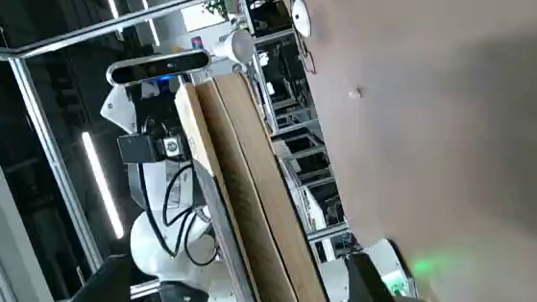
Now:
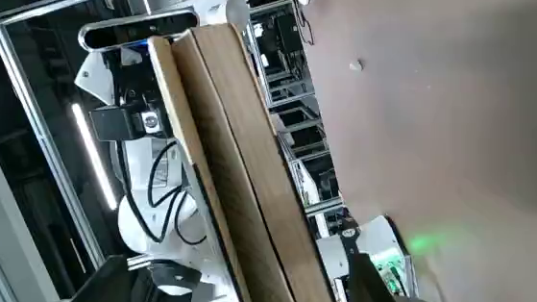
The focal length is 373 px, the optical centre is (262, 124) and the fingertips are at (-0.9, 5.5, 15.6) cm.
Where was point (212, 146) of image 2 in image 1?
[227, 164]
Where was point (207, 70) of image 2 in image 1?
[224, 108]
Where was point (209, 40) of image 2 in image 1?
[227, 86]
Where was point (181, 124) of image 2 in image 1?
[204, 146]
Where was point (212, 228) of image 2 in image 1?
[227, 230]
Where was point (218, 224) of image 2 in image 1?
[233, 225]
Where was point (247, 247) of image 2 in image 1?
[255, 247]
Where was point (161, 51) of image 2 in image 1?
[191, 95]
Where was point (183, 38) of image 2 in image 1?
[206, 83]
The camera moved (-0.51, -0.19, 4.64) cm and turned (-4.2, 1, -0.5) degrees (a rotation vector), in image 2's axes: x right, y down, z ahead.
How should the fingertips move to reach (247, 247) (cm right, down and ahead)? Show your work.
Match in image 1: (255, 247)
Lens distortion: small
With the camera's turn undone = (255, 247) rotated by (4.2, -1, 0.5) degrees = (248, 217)
Shift in y = 217 - 247 = -30 px
Pixels from centre = 217 - 124 = 93 px
Depth = (focal length * move down - pixels from centre * move ahead) / shift = (373 * (-0.19) - 93 * 4.64) / (-30) = (-70.87 - 431.52) / (-30) = -502.39 / (-30) = 16.7 cm
Right of the camera = (x - centre x) * depth / focal length = (247 - 262) * 16.7 / 373 = -0.7 cm
Down from the camera = (y - centre y) * depth / focal length = (247 - 124) * 16.7 / 373 = 5.5 cm
Offset = (right, down, depth) - fingertips = (-0.7, 5.5, 16.7) - (-0.9, 5.5, 15.6) = (0.2, 0.0, 1.1) cm
Would closing now pinch that exact spot? maybe
